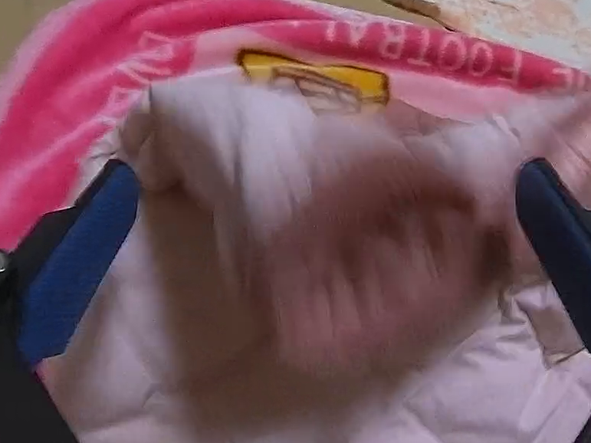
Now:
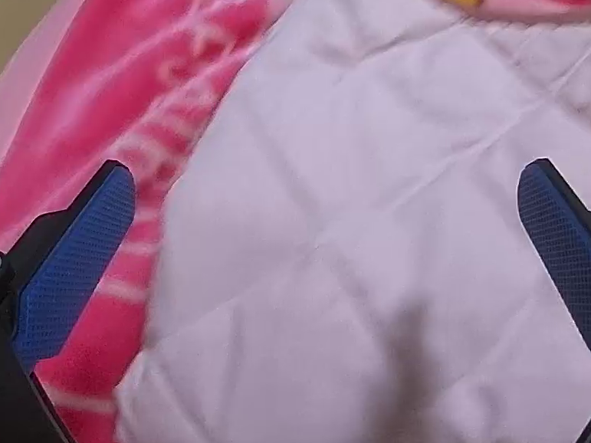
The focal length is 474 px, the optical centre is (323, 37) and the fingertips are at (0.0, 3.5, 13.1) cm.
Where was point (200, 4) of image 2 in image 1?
[117, 99]
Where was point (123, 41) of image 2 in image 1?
[48, 132]
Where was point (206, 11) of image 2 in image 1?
[122, 105]
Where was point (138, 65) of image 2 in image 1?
[61, 157]
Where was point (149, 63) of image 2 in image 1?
[71, 156]
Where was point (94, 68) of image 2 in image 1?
[23, 157]
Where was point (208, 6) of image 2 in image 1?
[125, 100]
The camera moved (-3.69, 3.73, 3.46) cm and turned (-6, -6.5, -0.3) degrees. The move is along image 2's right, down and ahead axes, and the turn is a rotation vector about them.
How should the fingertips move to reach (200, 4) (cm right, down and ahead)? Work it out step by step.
In image 1: (117, 99)
Lens distortion: too large to triangulate
Depth by eye ≈ 37.3 cm
Right of the camera ≈ -9.9 cm
Down from the camera ≈ -2.7 cm
From the fingertips = (right, down, depth) − fingertips = (-9.9, -2.7, 37.3) − (0.0, 3.5, 13.1) = (-9.9, -6.2, 24.2) cm
Is that point where the fingertips would close? no
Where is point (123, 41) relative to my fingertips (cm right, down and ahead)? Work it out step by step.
In image 1: (48, 132)
Lens distortion: too large to triangulate
Depth by eye ≈ 33.5 cm
Right of the camera ≈ -15.1 cm
Down from the camera ≈ 0.3 cm
From the fingertips = (right, down, depth) − fingertips = (-15.1, 0.3, 33.5) − (0.0, 3.5, 13.1) = (-15.1, -3.2, 20.4) cm
Is that point where the fingertips would close? no
